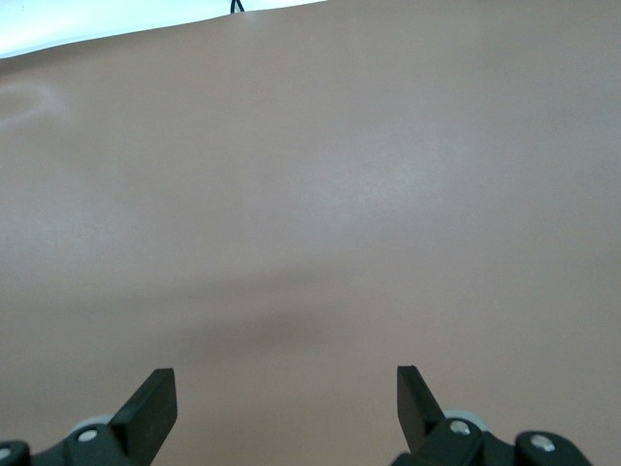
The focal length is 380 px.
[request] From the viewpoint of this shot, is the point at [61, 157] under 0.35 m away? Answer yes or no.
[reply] No.
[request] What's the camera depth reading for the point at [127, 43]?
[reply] About 0.638 m.
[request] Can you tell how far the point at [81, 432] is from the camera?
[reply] About 0.107 m.
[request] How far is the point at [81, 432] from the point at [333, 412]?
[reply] About 0.604 m.
